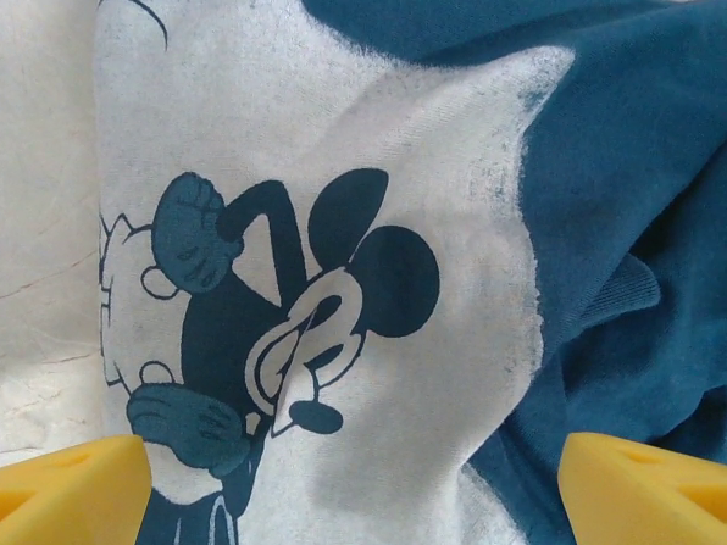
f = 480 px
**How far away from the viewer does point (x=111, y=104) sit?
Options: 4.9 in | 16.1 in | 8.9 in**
4.9 in

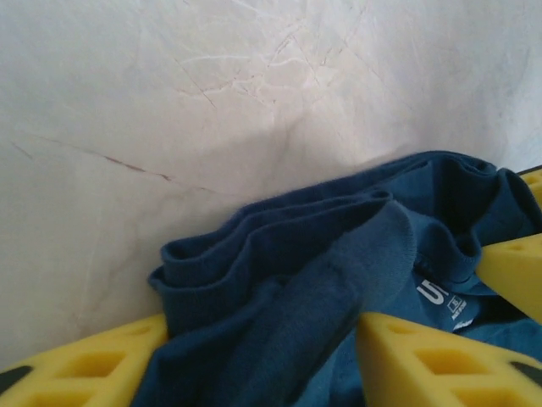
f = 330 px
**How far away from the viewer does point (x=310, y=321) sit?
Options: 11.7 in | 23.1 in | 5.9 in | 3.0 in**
3.0 in

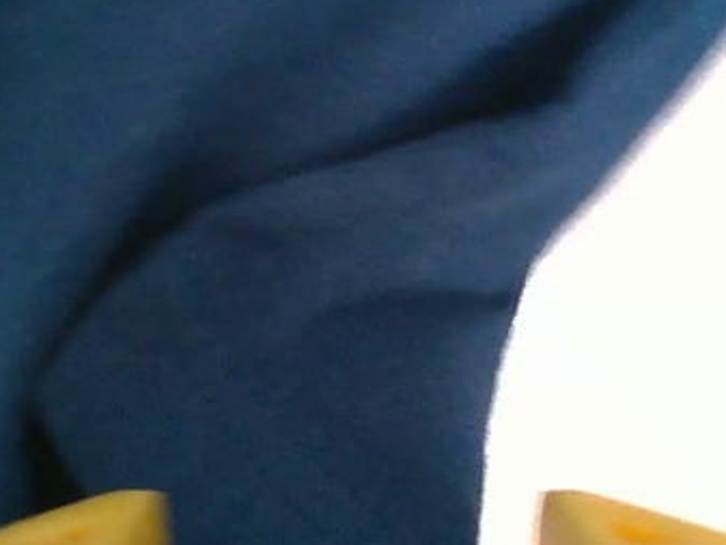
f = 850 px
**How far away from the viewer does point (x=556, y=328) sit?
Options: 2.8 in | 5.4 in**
5.4 in

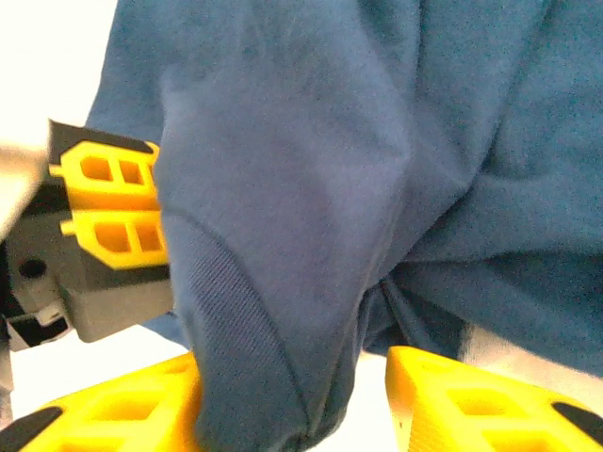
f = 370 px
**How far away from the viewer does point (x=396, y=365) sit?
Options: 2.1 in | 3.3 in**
3.3 in

